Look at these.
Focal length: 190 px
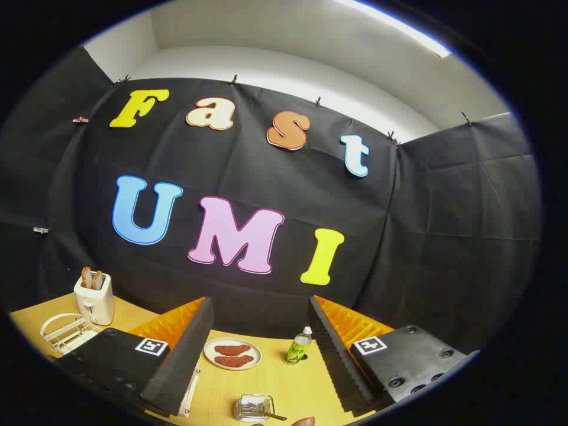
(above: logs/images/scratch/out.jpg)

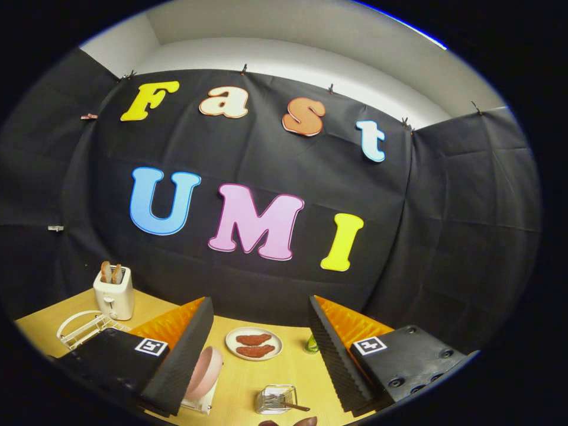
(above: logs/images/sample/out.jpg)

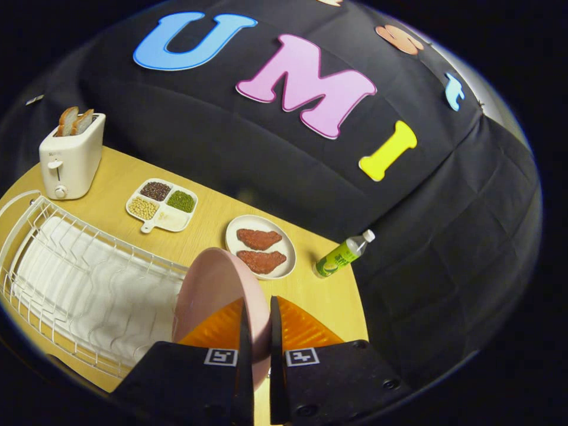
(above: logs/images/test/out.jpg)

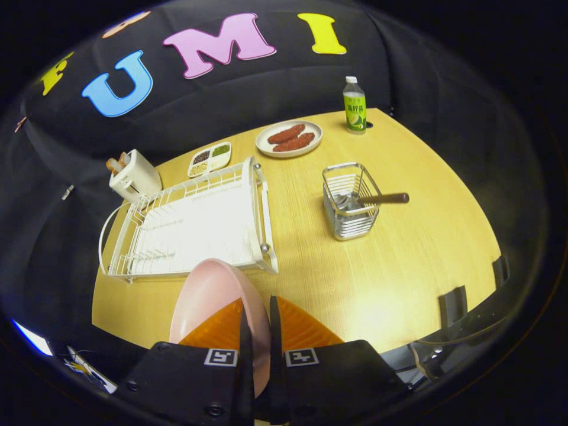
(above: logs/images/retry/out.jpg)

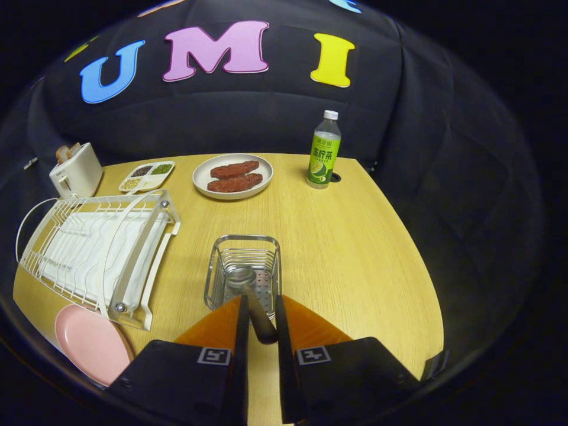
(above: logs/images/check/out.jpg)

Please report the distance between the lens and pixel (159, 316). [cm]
18.8 centimeters
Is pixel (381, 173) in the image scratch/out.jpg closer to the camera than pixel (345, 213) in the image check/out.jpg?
no
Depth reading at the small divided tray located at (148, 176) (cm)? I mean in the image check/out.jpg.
43.7 centimeters
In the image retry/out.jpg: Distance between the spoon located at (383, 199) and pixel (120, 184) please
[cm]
63.3 centimeters
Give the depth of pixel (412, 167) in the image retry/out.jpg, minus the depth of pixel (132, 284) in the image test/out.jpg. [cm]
16.6 centimeters
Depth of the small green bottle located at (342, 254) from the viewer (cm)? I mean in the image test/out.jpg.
46.8 centimeters
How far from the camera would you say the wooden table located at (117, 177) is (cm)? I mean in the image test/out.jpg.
35.8 centimeters
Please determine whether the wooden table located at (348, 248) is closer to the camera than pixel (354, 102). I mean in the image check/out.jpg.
yes
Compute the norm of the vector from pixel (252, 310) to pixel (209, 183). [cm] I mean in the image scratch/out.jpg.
64.3 centimeters
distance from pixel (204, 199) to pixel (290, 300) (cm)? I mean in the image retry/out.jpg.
34.2 centimeters
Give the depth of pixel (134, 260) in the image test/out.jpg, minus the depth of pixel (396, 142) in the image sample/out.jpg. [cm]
-64.0 centimeters
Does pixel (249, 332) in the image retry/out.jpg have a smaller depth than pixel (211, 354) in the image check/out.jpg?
no
